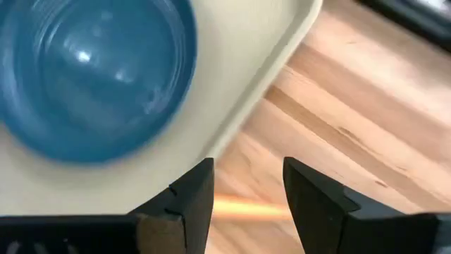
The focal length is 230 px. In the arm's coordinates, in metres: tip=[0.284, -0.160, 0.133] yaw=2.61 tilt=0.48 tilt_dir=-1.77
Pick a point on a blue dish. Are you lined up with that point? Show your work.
Blue dish: pixel (97, 55)
Where the gripper would land: (259, 155)
Gap right in the picture ~ -0.198 m
Gap up in the picture ~ 0.121 m
Picture right, in the arm's axes = (cos(yaw), sin(yaw)) = (cos(2.61), sin(2.61)) = (-0.862, 0.507)
Picture up, in the arm's axes = (-sin(yaw), cos(yaw)) = (-0.507, -0.862)
Move = gap right * picture right + gap up * picture up = -0.198 * (-0.862, 0.507) + 0.121 * (-0.507, -0.862) = (0.109, -0.205) m
Target = tip + move = (0.284, -0.160) + (0.109, -0.205) = (0.393, -0.365) m
Length of the move = sqrt(0.109**2 + (-0.205)**2) = 0.232 m
Lined up (within 0.02 m)? 0.232 >= 0.02, so no
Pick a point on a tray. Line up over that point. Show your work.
Tray: pixel (252, 30)
Where the gripper would land: (259, 155)
Gap right in the picture ~ -0.006 m
Gap up in the picture ~ 0.141 m
Picture right, in the arm's axes = (cos(yaw), sin(yaw)) = (cos(2.61), sin(2.61)) = (-0.862, 0.507)
Picture up, in the arm's axes = (-sin(yaw), cos(yaw)) = (-0.507, -0.862)
Move = gap right * picture right + gap up * picture up = -0.006 * (-0.862, 0.507) + 0.141 * (-0.507, -0.862) = (-0.066, -0.125) m
Target = tip + move = (0.284, -0.160) + (-0.066, -0.125) = (0.218, -0.285) m
Length of the move = sqrt((-0.066)**2 + (-0.125)**2) = 0.141 m
Lined up to begin with (within 0.02 m)? 0.141 >= 0.02, so no
